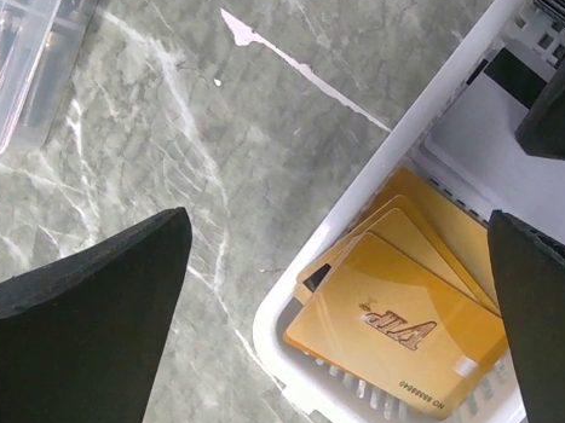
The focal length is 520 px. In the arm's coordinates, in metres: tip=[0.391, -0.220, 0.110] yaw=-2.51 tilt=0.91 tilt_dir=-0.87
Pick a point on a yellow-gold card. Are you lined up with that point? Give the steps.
Yellow-gold card: pixel (386, 320)
Going straight down, the gripper lands at: (355, 208)
Error right in the image ≈ 0.012 m
Error up in the image ≈ -0.046 m
Image right, in the arm's axes = (cos(yaw), sin(yaw)) = (cos(-2.51), sin(-2.51)) = (-0.807, -0.590)
Image up, in the arm's axes = (-sin(yaw), cos(yaw)) = (0.590, -0.807)
Move = error right × image right + error up × image up = 0.012 × (-0.807, -0.590) + (-0.046) × (0.590, -0.807) = (-0.037, 0.030) m
New position = tip + move = (0.391, -0.220) + (-0.037, 0.030) = (0.354, -0.190) m
Distance to move = √((-0.037)² + 0.030²) = 0.048 m
Lined up (within 0.02 m)? 0.048 ≥ 0.02, so no
